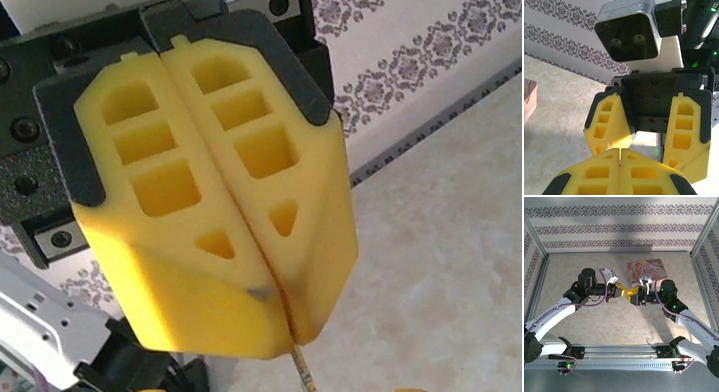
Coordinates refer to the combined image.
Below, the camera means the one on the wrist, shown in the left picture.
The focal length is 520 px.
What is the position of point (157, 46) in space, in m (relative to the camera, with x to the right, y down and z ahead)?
(-0.023, -0.033, 0.117)

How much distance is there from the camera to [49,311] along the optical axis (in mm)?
428

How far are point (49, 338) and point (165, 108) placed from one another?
0.379 metres

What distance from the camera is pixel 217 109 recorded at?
0.103 meters

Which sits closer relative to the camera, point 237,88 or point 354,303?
point 237,88

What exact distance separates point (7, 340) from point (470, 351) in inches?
14.91

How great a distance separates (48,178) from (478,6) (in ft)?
2.482

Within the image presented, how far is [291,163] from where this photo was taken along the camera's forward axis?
0.101m

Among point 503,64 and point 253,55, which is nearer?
point 253,55

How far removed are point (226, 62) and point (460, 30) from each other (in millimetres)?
737

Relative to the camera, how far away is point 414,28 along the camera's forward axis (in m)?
0.741

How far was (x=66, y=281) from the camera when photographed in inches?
30.74

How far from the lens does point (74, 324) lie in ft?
1.429

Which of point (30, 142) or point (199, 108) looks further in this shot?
point (30, 142)

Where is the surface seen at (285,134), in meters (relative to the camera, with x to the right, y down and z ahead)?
(0.005, -0.012, 0.099)

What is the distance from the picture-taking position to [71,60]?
126mm

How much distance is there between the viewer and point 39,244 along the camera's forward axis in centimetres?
15.4
